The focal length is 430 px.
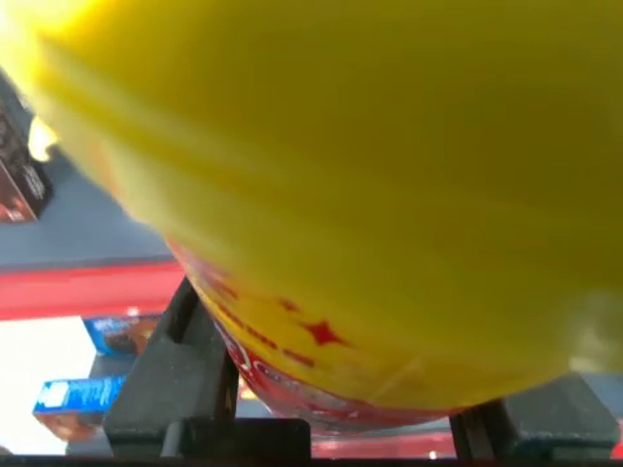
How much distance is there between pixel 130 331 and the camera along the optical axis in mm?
641

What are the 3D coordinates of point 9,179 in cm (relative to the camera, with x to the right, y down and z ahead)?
(-23.2, -4.2, 32.1)

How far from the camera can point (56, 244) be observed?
0.331 metres

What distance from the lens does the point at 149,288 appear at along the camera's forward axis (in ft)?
1.065

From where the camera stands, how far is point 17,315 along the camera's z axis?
12.93 inches

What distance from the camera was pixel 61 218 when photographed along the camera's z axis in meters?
0.352

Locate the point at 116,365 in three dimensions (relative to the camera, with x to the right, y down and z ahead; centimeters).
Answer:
(-31.2, 21.1, 67.3)

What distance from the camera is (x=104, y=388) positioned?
1.869 ft

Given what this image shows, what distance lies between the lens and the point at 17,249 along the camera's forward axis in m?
0.328

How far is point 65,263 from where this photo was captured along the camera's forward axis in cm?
32.0
